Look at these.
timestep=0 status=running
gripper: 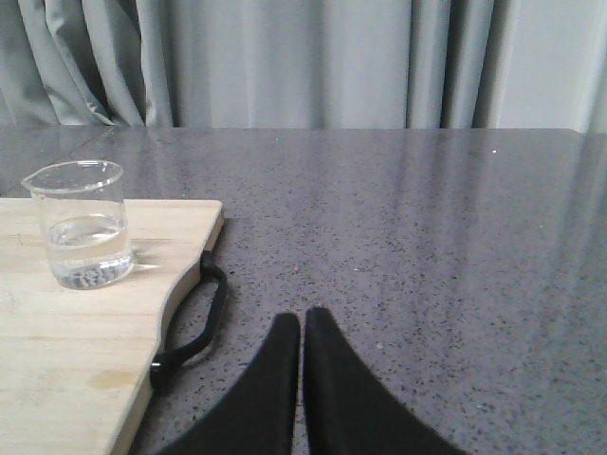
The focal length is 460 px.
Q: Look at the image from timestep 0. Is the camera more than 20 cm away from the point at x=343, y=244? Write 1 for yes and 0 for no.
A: 1
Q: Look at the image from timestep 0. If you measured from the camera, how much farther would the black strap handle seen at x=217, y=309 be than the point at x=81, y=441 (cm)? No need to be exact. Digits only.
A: 9
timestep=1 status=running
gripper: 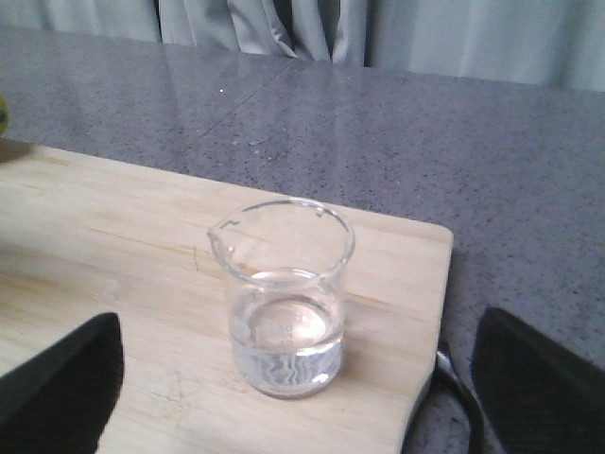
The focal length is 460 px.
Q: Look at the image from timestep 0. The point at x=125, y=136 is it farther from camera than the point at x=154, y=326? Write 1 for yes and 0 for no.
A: 1
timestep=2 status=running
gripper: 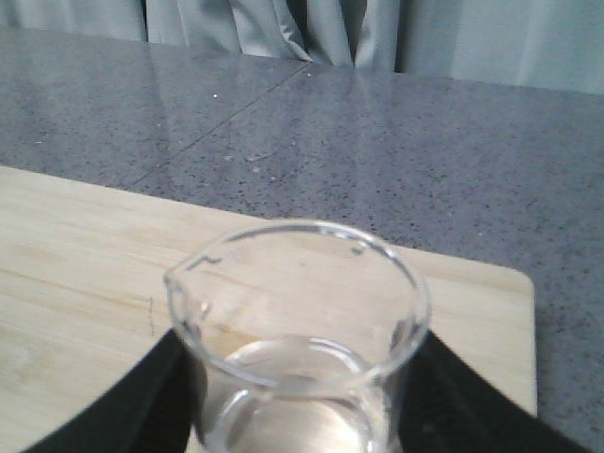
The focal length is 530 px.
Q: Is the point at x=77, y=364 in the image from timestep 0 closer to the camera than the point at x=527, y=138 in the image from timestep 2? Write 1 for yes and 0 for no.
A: 1
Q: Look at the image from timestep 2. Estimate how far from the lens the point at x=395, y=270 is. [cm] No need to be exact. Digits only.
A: 18
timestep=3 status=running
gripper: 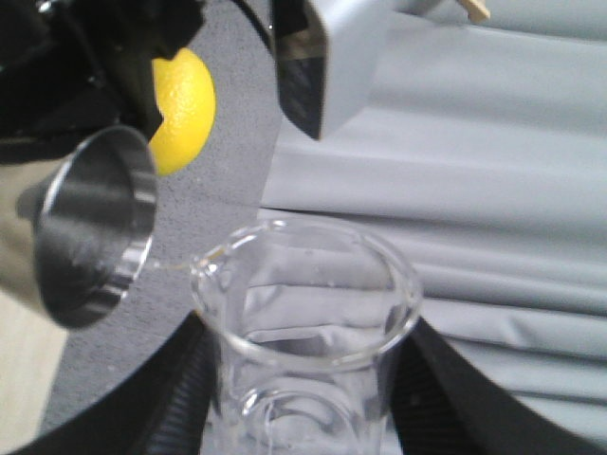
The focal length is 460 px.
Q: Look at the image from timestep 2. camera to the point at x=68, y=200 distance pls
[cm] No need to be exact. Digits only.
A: 25
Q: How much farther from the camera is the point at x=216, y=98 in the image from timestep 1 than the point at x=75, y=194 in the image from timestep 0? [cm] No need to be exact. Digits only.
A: 23
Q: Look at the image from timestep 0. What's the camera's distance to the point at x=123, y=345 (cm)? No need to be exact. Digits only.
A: 22
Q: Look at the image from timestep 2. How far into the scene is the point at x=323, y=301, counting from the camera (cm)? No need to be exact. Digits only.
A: 16
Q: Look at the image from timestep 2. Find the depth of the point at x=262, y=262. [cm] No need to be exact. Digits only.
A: 16
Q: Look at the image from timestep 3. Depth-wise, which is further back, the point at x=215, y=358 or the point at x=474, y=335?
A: point at x=474, y=335
